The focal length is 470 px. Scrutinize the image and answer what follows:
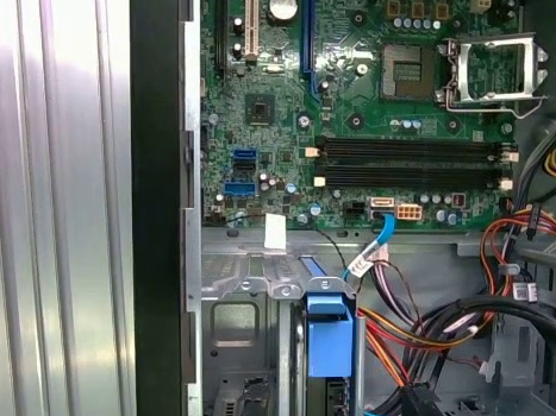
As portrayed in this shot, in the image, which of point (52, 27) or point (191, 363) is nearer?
point (191, 363)

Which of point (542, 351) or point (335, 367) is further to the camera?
point (542, 351)

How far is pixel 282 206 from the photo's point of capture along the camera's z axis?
0.35m

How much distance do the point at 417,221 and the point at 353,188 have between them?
57 millimetres

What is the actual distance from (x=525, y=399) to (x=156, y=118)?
0.33m

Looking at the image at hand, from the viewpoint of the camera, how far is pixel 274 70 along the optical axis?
0.35 meters

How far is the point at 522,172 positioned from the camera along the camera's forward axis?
0.36 m

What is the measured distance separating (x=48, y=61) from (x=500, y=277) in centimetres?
37.5

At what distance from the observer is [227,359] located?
367mm

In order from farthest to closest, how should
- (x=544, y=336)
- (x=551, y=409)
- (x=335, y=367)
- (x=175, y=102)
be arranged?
1. (x=551, y=409)
2. (x=544, y=336)
3. (x=335, y=367)
4. (x=175, y=102)

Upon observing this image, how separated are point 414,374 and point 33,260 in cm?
29.3

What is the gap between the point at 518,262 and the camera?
1.120 feet

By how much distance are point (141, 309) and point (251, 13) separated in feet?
0.76

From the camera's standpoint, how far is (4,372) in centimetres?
36.4

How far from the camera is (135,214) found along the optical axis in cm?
19.2

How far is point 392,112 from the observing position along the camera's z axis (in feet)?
1.16

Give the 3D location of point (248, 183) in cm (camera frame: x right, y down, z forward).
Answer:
(-2.1, -1.7, 34.4)

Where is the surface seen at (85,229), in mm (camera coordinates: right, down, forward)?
(-147, 17, 364)

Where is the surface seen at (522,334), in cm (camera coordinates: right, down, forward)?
(17.3, 9.0, 32.1)

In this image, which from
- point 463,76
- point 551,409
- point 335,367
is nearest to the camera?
point 335,367

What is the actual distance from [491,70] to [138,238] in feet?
0.96

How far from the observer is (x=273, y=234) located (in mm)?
298

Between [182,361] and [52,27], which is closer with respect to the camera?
[182,361]
